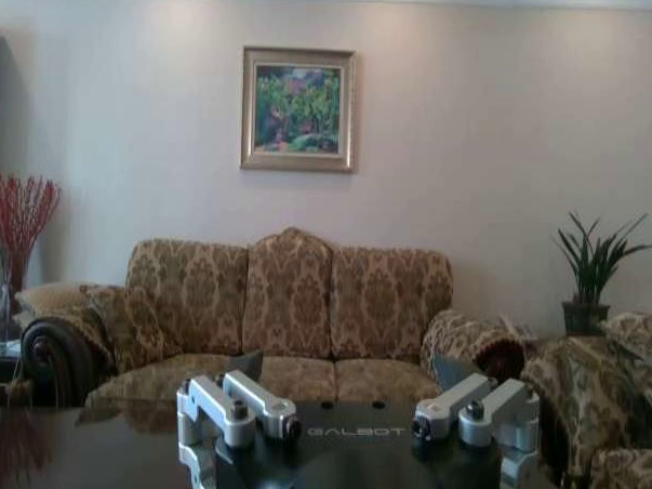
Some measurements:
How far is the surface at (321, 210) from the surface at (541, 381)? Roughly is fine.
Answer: 1.5 m.
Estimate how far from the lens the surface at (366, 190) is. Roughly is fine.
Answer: 2.5 m.
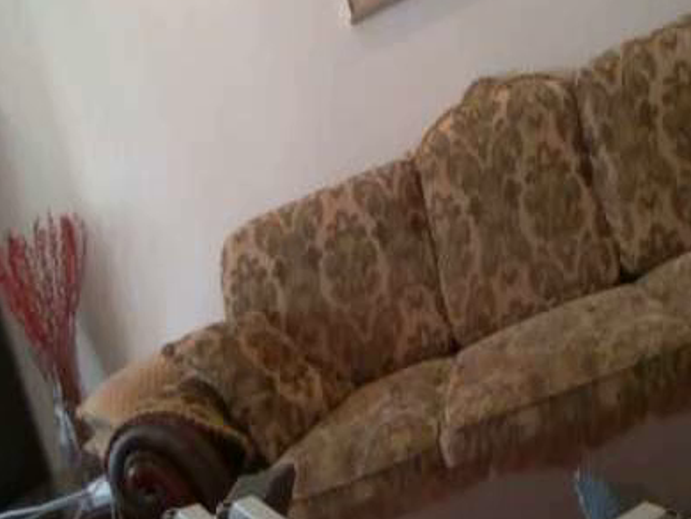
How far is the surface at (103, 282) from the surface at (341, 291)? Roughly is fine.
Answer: 1.2 m.
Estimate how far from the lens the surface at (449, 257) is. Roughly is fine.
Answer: 1.8 m.
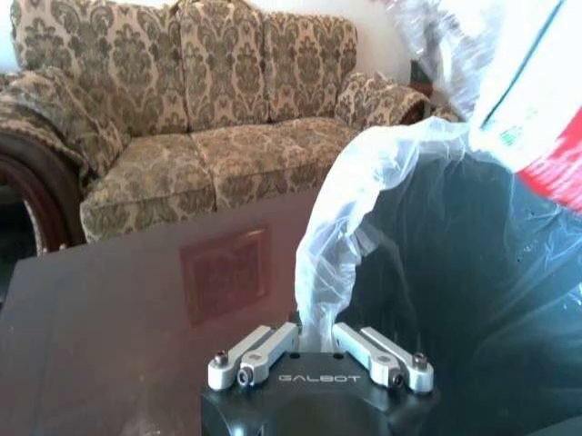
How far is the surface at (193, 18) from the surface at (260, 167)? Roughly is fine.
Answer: 0.8 m.
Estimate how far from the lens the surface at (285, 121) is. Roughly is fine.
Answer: 2.0 m.
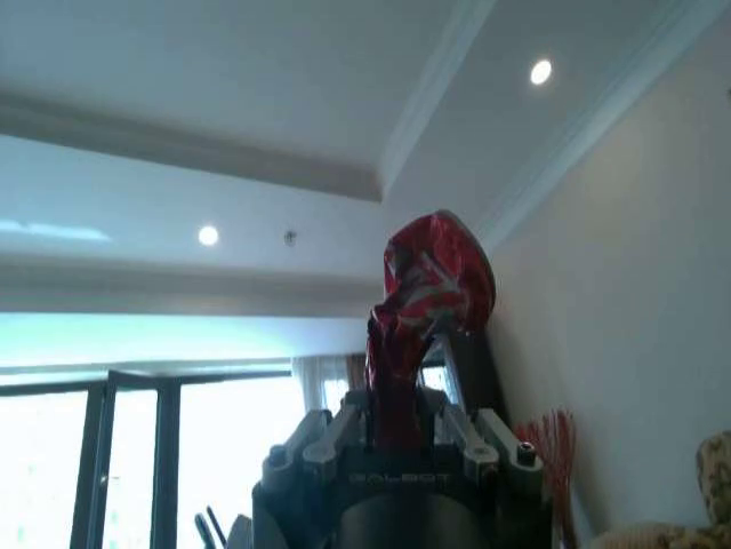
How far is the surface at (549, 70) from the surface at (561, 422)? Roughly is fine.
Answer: 1.6 m.
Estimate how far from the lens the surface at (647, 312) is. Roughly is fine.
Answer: 2.0 m.
